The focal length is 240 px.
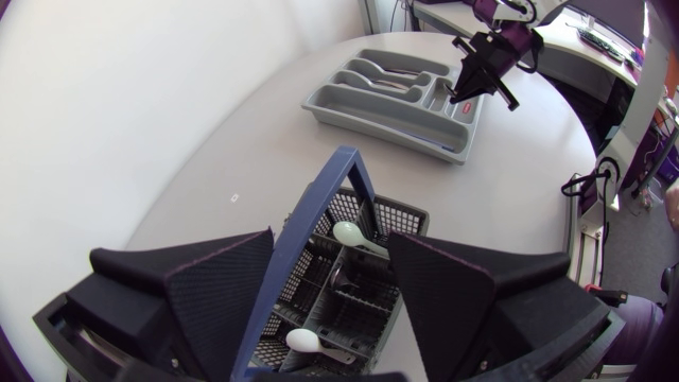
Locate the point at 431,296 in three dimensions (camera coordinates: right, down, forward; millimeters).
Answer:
(34, 41, 67)

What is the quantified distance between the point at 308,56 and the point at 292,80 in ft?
0.510

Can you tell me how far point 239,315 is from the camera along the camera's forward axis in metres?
0.070

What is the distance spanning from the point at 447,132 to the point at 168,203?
2.262 feet

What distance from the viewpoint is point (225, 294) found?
0.063 m

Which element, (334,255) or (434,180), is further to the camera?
(434,180)

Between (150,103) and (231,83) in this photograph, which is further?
(231,83)

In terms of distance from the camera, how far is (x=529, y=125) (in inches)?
15.24

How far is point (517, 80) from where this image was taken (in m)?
0.477

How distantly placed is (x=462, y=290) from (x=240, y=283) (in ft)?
0.228

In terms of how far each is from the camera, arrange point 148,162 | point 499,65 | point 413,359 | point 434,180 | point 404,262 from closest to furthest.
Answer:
point 404,262 < point 413,359 < point 499,65 < point 434,180 < point 148,162

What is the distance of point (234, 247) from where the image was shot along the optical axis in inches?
2.74

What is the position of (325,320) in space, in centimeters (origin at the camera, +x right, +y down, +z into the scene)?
(-0.5, 16.7, 23.6)

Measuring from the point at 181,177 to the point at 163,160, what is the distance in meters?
0.077

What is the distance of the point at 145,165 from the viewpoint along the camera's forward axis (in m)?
0.521

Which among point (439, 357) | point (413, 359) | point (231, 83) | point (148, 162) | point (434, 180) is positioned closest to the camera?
point (439, 357)

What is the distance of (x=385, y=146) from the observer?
45.7 centimetres

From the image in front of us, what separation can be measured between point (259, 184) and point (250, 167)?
63mm

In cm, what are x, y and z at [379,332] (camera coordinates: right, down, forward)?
(6.6, 21.3, 26.5)

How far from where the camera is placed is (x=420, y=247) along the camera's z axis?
77 millimetres

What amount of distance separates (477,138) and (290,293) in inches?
17.07

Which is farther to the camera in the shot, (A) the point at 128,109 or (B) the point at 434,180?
(A) the point at 128,109

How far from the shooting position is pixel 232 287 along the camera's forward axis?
2.65 inches
